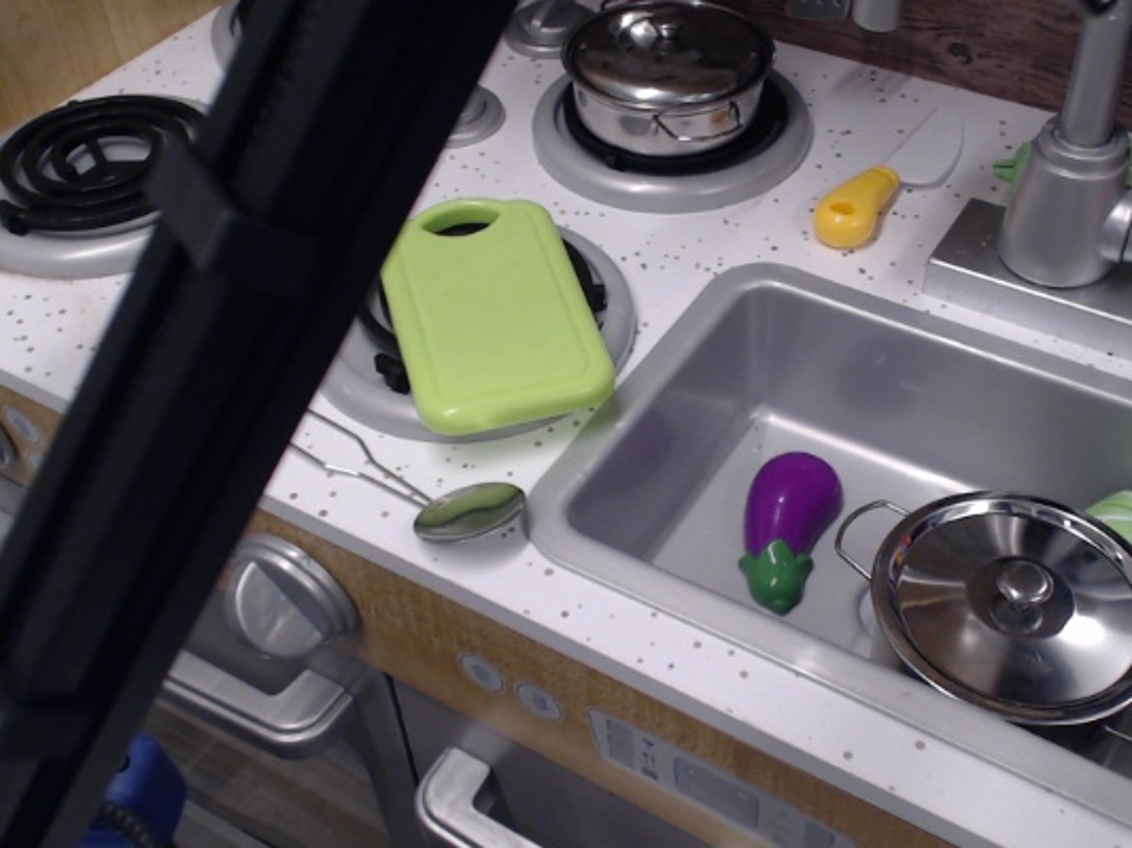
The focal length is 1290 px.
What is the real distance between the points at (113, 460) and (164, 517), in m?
0.01
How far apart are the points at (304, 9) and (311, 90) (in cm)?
1.1
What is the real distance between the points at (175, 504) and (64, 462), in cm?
1.7
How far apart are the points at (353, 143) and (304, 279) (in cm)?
1.8
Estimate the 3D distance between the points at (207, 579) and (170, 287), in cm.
4.1
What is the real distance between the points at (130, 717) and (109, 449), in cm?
4.2
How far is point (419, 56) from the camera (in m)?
0.15
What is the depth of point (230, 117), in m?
0.16
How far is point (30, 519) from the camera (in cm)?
17.3
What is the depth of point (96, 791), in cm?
18.5
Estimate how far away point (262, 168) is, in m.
0.15
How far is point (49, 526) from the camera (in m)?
0.17
